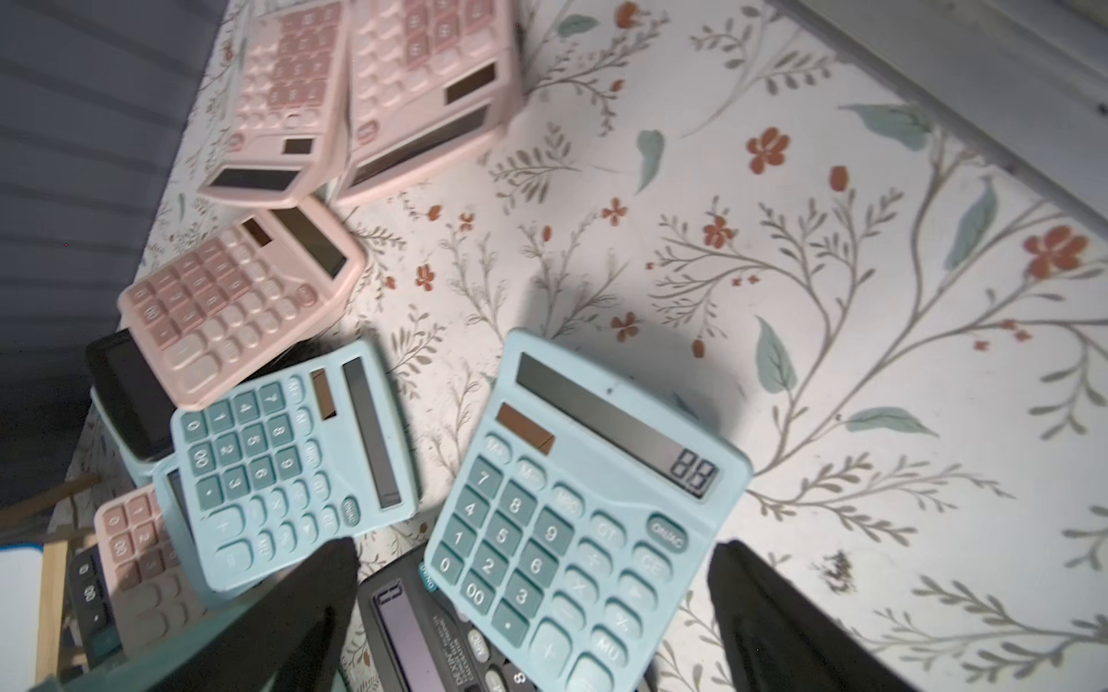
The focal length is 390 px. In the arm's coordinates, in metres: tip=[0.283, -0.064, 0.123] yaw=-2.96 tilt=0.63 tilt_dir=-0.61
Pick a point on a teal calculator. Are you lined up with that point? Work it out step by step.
Teal calculator: pixel (598, 488)
Where the gripper would land if lowered straight down: (630, 454)
Offset right in the image ~ -0.016 m
Offset up in the image ~ -0.018 m
Image right, in the arm's axes = (cos(yaw), sin(yaw)) = (cos(-2.96), sin(-2.96)) = (-0.984, -0.181)
Image up, in the arm's axes = (-sin(yaw), cos(yaw)) = (0.181, -0.984)
Move = offset right * image right + offset up * image up = -0.016 * (-0.984, -0.181) + (-0.018) * (0.181, -0.984) = (0.012, 0.021) m
New position = tip + move = (0.283, -0.064) + (0.012, 0.021) = (0.295, -0.043) m
Distance to move = sqrt(0.012**2 + 0.021**2) = 0.024 m
Lined up (within 0.02 m)? 0.024 >= 0.02, so no
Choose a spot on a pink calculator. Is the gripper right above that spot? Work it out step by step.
Pink calculator: pixel (259, 289)
Where the gripper would land if lowered straight down: (630, 454)
Offset right in the image ~ -0.267 m
Offset up in the image ~ 0.076 m
Image right, in the arm's axes = (cos(yaw), sin(yaw)) = (cos(-2.96), sin(-2.96)) = (-0.984, -0.181)
Image up, in the arm's axes = (-sin(yaw), cos(yaw)) = (0.181, -0.984)
Move = offset right * image right + offset up * image up = -0.267 * (-0.984, -0.181) + 0.076 * (0.181, -0.984) = (0.276, -0.026) m
New position = tip + move = (0.283, -0.064) + (0.276, -0.026) = (0.559, -0.090) m
Distance to move = sqrt(0.276**2 + (-0.026)**2) = 0.277 m
Lined up (within 0.02 m)? 0.277 >= 0.02, so no
